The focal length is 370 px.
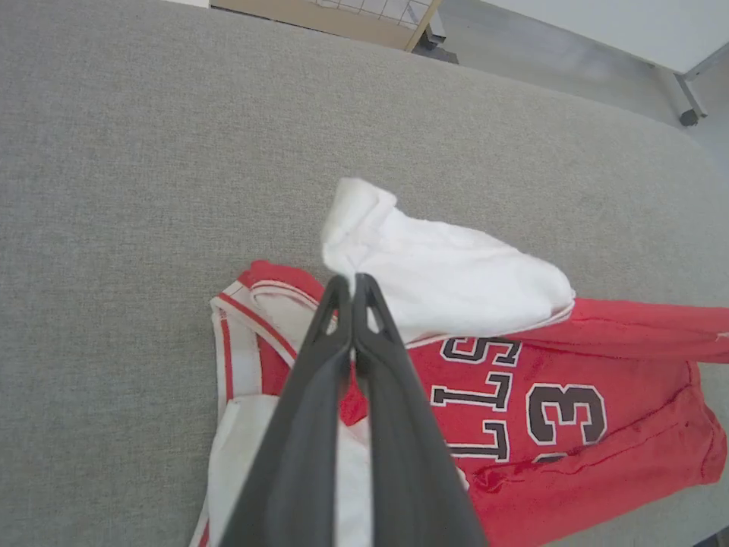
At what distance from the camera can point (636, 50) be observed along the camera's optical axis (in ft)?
4.173

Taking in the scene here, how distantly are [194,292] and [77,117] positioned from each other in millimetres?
141

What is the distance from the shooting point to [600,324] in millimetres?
281

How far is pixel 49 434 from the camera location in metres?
0.174

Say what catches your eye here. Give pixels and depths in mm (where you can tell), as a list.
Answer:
- white sleeve (446,274)
- wheeled leg (686,117): 1417 mm

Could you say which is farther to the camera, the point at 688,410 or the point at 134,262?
the point at 688,410

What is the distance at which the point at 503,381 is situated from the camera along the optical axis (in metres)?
0.281

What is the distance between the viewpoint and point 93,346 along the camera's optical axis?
0.625 ft

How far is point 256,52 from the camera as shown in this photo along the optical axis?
0.294 metres

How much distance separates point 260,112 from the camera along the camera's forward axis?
10.77 inches

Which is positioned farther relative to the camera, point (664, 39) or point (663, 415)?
point (664, 39)

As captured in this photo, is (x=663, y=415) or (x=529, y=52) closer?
(x=663, y=415)

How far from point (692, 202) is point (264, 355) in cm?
59.2

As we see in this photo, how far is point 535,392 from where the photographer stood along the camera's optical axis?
0.290 metres

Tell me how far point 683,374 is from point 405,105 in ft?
1.204

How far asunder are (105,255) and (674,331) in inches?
15.99

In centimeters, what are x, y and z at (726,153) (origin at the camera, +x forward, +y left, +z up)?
(157.5, -152.3, 50.6)

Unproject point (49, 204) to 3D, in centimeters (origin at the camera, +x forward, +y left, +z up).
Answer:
(20.0, 18.5, 4.0)
